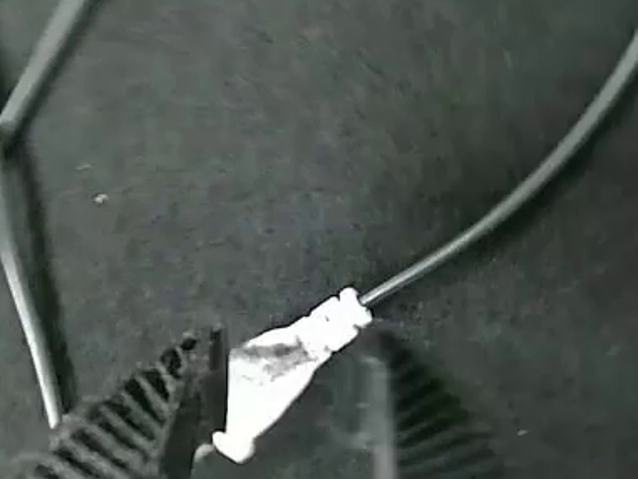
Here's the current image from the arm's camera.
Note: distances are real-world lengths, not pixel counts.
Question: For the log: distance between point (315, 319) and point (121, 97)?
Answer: It comes to 6.6 centimetres.

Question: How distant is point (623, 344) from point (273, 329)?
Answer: It's about 6.8 centimetres.

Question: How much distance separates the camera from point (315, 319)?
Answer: About 15.8 centimetres from the camera.

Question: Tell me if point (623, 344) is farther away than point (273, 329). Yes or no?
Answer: no

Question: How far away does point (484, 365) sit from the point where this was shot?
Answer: Its depth is about 14.9 centimetres.

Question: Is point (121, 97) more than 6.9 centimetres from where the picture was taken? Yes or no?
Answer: yes

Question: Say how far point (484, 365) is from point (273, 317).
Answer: 4.4 centimetres or so.

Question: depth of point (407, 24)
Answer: That's 14.7 centimetres.

